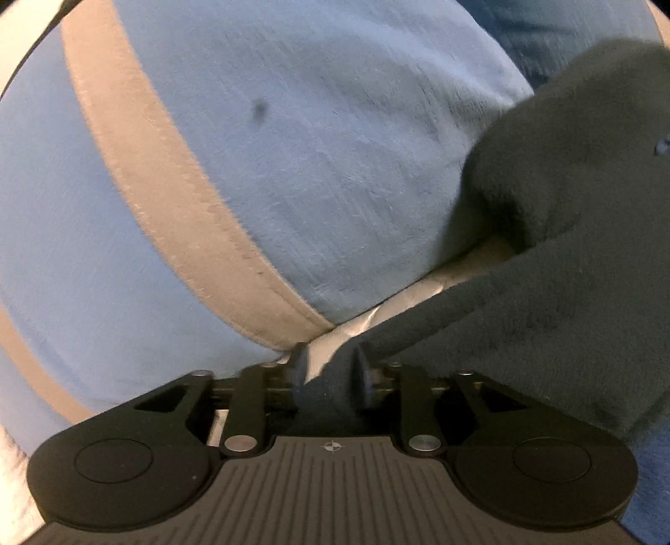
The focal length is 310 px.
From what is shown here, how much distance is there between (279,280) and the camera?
0.583 feet

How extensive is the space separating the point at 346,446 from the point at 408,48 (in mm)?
178

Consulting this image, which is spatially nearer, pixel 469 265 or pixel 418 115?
pixel 418 115

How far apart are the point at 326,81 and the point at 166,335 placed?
0.596ft

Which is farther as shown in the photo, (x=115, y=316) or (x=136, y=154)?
(x=115, y=316)

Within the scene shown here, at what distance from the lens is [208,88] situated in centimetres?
13.1

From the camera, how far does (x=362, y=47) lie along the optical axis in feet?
0.420

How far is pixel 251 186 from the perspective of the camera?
5.94 inches

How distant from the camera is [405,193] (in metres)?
0.157

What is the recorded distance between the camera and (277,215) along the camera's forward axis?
158 millimetres

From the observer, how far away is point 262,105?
137 mm

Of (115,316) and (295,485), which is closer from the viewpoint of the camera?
(295,485)

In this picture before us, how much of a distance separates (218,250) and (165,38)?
0.131m

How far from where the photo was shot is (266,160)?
0.146 m

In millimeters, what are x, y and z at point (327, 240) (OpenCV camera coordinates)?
(-3, -22, 167)

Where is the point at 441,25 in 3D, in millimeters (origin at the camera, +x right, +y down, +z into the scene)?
(65, -152, 130)

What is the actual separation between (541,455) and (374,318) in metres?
0.157
